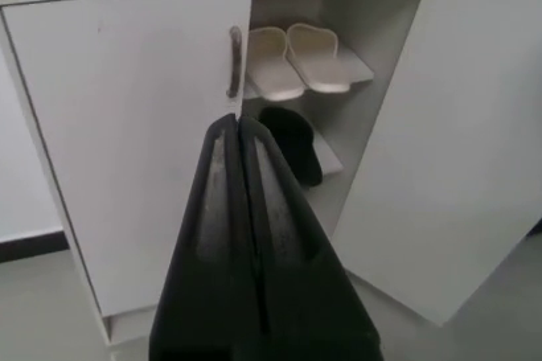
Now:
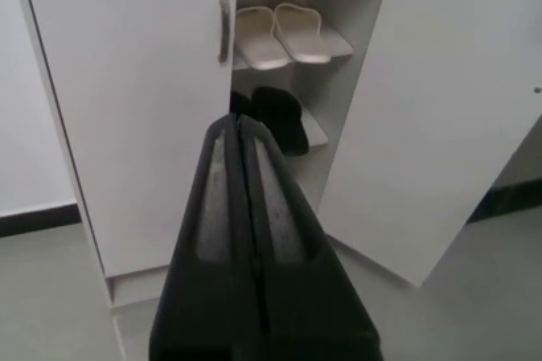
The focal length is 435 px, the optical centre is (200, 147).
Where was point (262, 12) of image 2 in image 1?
[273, 33]
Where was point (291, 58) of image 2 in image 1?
[306, 87]
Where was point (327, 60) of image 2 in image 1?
[346, 88]
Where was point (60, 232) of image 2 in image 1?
[49, 259]
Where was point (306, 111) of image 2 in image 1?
[318, 136]
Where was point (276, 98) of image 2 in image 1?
[286, 120]
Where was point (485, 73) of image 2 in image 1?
[530, 109]
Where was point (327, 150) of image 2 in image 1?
[342, 178]
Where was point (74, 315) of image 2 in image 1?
[69, 352]
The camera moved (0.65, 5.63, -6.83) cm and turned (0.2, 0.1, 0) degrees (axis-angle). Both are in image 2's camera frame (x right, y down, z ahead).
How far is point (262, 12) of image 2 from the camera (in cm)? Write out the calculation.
Match in image 1: (273, 33)
Lens distortion: small
Corrected for the turn = (273, 33) rotated by (-0.2, -0.1, 0) degrees = (272, 35)
Disparity in y = 35 - 12 = 23 px
Pixels from centre = 35 - 147 = -112 px
Depth = (focal length * move down - pixels from centre * move ahead) / disparity = (435 * 5.63 - (-112) * (-6.83)) / 23 = (2449.05 - 764.96) / 23 = 1684.09 / 23 = 73.2 cm
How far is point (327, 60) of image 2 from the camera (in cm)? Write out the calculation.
Match in image 1: (346, 88)
Lens distortion: small
Corrected for the turn = (346, 88) rotated by (-0.2, -0.1, 0) degrees = (345, 90)
Disparity in y = 90 - 60 = 30 px
Pixels from centre = 90 - 147 = -57 px
Depth = (focal length * move down - pixels from centre * move ahead) / disparity = (435 * 5.63 - (-57) * (-6.83)) / 30 = (2449.05 - 389.31) / 30 = 2059.74 / 30 = 68.7 cm
